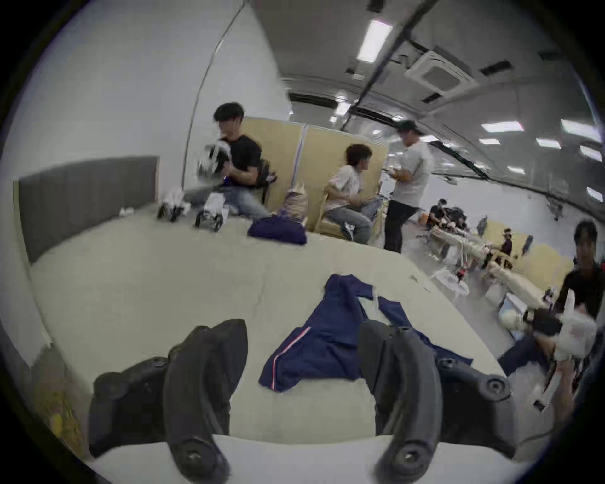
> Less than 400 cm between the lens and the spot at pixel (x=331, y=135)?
yes
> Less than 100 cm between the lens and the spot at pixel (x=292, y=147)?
no
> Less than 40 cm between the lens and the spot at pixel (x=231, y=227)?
no
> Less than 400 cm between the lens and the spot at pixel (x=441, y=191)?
no
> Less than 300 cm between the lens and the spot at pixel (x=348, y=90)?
no
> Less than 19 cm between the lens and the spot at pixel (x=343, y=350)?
no
